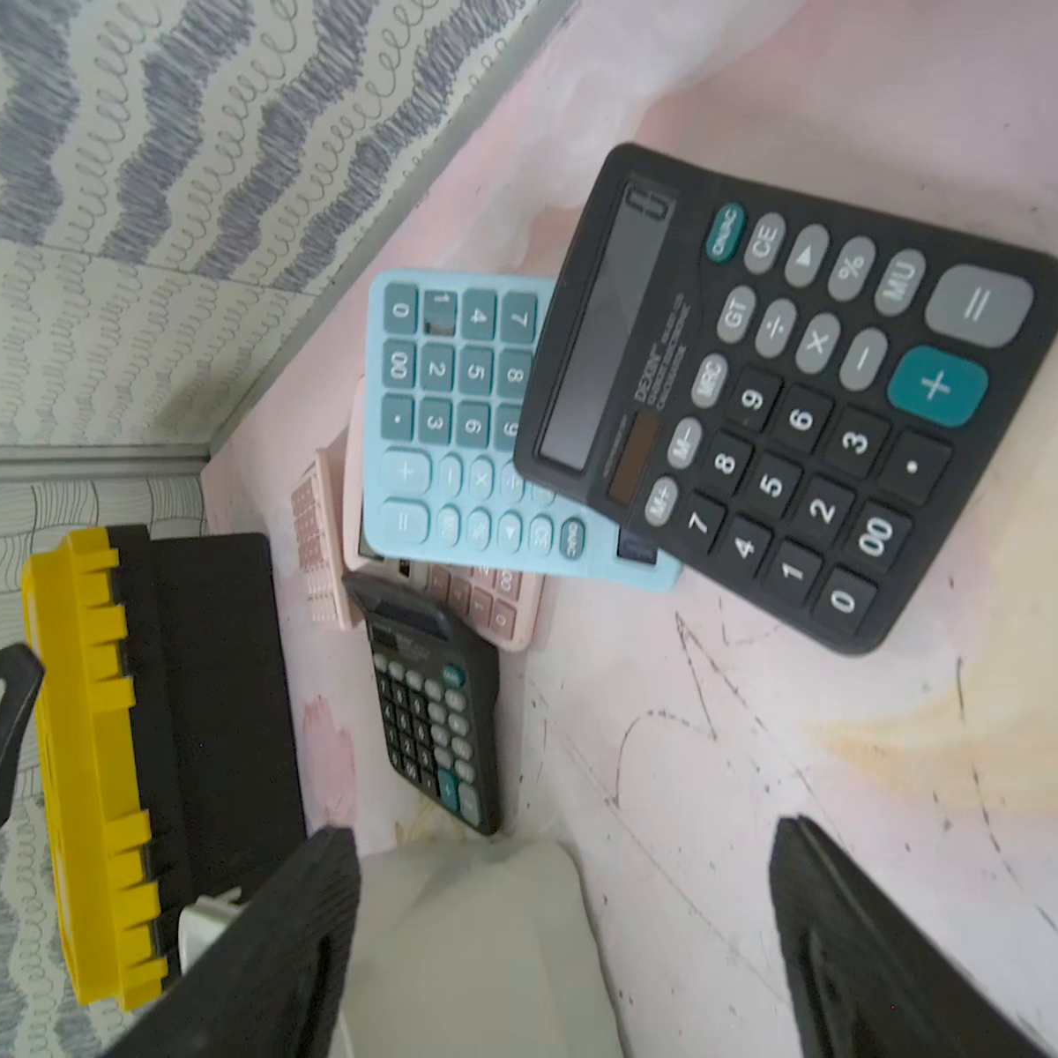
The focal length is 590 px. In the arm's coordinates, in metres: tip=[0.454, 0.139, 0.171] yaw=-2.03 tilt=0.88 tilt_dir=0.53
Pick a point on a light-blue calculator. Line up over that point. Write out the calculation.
Light-blue calculator: pixel (451, 504)
Where the gripper would land: (876, 671)
Gap right in the picture ≈ -0.156 m
Gap up in the picture ≈ 0.052 m
Picture right, in the arm's axes = (cos(yaw), sin(yaw)) = (cos(-2.03), sin(-2.03)) = (-0.443, -0.896)
Picture up, in the arm's axes = (-sin(yaw), cos(yaw)) = (0.896, -0.443)
Move = gap right * picture right + gap up * picture up = -0.156 * (-0.443, -0.896) + 0.052 * (0.896, -0.443) = (0.116, 0.117) m
Goal = tip + move = (0.454, 0.139) + (0.116, 0.117) = (0.570, 0.256) m
Length of the move = sqrt(0.116^2 + 0.117^2) = 0.165 m
Lined up to begin with (within 0.02 m)? 0.165 >= 0.02, so no
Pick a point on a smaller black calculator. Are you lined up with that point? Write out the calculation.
Smaller black calculator: pixel (434, 659)
Where the gripper would land: (876, 671)
Gap right in the picture ≈ -0.230 m
Gap up in the picture ≈ -0.032 m, ignoring height (the point only appears above the landing spot because of the viewpoint)
Picture right, in the arm's axes = (cos(yaw), sin(yaw)) = (cos(-2.03), sin(-2.03)) = (-0.443, -0.896)
Picture up, in the arm's axes = (-sin(yaw), cos(yaw)) = (0.896, -0.443)
Move = gap right * picture right + gap up * picture up = -0.230 * (-0.443, -0.896) + (-0.032) * (0.896, -0.443) = (0.073, 0.220) m
Goal = tip + move = (0.454, 0.139) + (0.073, 0.220) = (0.527, 0.359) m
Length of the move = sqrt(0.073^2 + 0.220^2) = 0.232 m
Lined up (within 0.02 m)? 0.232 >= 0.02, so no
